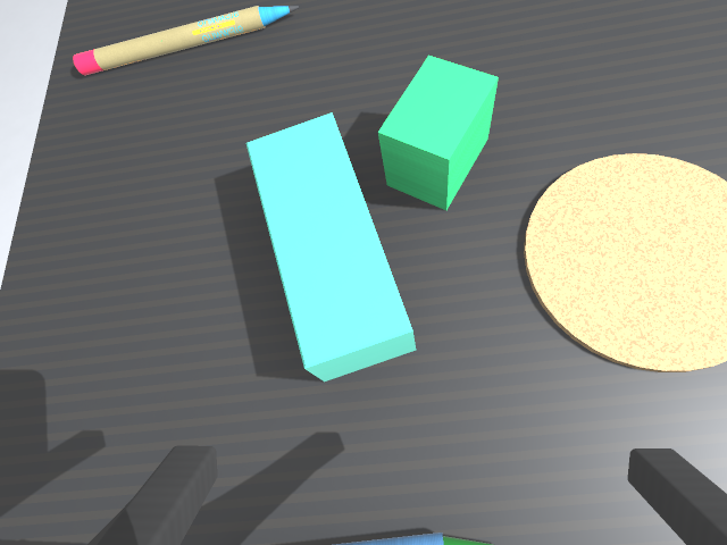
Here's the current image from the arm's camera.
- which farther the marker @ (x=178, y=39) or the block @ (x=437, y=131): marker
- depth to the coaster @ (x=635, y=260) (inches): 7.8
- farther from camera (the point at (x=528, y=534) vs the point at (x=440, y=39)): point at (x=440, y=39)
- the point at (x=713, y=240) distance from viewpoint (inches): 7.8
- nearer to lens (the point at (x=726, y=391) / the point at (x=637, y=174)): point at (x=726, y=391)
